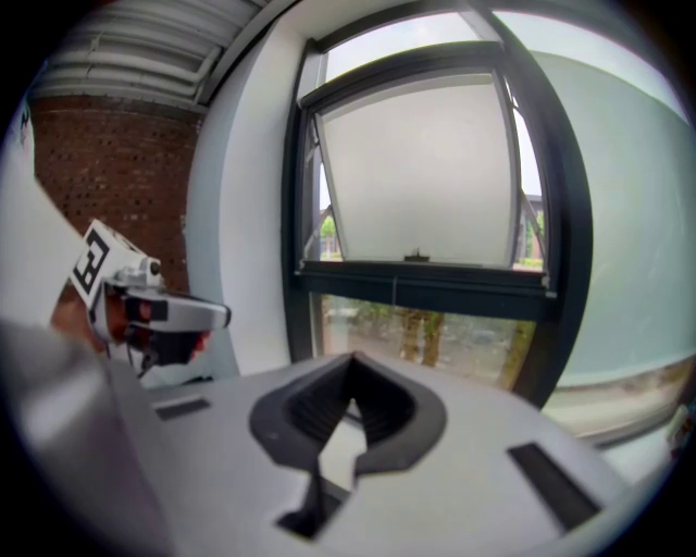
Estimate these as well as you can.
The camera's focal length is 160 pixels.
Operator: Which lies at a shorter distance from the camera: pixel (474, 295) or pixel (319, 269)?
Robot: Pixel (474, 295).
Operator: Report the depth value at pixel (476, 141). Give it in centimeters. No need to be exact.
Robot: 41 cm.
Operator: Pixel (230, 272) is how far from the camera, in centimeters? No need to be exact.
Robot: 47 cm.
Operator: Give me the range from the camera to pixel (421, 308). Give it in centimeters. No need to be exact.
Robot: 44 cm.
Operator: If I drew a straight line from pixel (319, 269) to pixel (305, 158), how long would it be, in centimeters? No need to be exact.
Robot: 49 cm.
